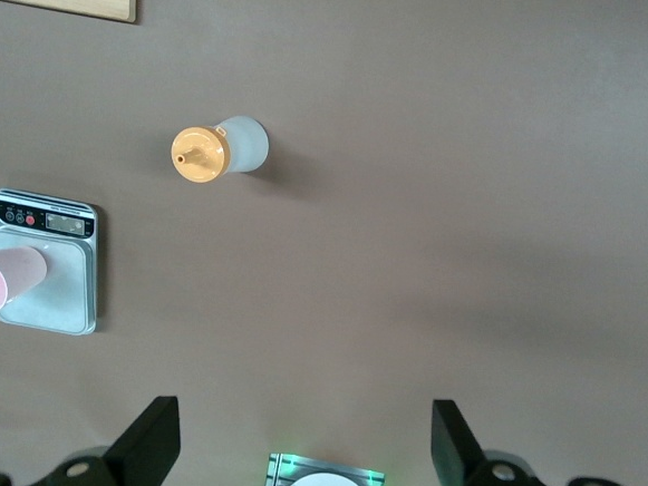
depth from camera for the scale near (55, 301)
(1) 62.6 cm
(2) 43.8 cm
1
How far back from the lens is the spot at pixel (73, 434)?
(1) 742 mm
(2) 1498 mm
1
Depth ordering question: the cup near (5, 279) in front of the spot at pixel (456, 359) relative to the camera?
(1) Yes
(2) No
1
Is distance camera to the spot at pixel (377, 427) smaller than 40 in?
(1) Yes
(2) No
1
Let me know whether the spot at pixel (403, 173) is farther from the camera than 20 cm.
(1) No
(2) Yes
2
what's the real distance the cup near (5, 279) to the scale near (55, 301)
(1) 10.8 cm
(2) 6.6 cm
1
